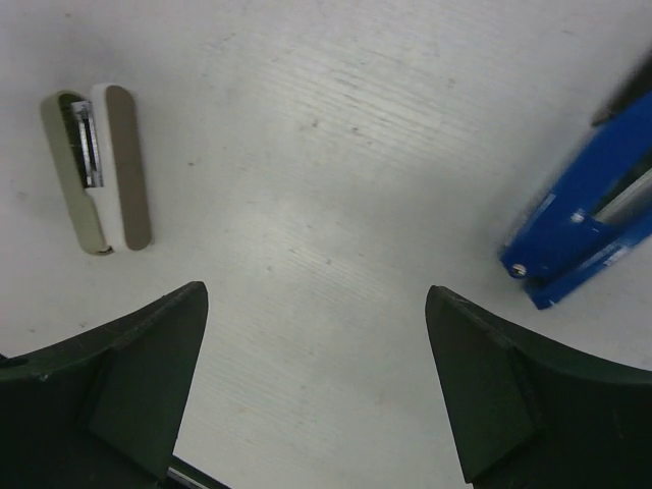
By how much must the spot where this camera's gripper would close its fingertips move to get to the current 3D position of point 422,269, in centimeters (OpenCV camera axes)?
(6.1, -0.3, 8.6)

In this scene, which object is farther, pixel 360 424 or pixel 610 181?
pixel 360 424

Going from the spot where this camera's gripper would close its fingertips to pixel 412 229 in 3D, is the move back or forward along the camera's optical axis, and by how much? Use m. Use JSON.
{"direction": "forward", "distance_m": 0.083}

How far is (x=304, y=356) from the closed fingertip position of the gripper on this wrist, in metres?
0.128

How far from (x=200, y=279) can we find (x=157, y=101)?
0.118 metres

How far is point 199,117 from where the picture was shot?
0.249 metres

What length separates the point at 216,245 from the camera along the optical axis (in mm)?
263

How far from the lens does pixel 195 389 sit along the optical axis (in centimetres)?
28.9

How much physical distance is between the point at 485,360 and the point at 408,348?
155 millimetres

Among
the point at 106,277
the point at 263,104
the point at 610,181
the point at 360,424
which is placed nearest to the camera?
the point at 610,181

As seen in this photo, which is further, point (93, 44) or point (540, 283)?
point (93, 44)

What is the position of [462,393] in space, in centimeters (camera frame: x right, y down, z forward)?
(3.9, 4.2, 11.2)

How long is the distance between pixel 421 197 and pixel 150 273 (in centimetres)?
19.0

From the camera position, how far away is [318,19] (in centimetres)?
22.3

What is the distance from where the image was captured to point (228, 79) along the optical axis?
0.789 feet

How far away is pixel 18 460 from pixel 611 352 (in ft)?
0.861

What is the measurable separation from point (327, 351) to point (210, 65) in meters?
0.192

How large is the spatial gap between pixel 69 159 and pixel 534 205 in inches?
10.75

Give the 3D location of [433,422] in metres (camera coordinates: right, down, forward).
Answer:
(0.069, 0.113, 0.252)

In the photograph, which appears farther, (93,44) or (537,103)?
(93,44)

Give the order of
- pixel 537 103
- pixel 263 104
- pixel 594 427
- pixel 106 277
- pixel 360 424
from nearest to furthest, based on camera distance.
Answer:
pixel 594 427 → pixel 537 103 → pixel 263 104 → pixel 360 424 → pixel 106 277

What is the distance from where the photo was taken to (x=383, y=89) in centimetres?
22.2

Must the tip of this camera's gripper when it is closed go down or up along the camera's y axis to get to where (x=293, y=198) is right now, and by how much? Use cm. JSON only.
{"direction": "up", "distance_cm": 4.6}

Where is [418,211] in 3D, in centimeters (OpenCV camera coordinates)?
(5.4, -1.8, 23.0)

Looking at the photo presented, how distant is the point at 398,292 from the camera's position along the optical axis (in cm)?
24.1

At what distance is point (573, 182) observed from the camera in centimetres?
18.6

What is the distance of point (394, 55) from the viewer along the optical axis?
8.55 inches
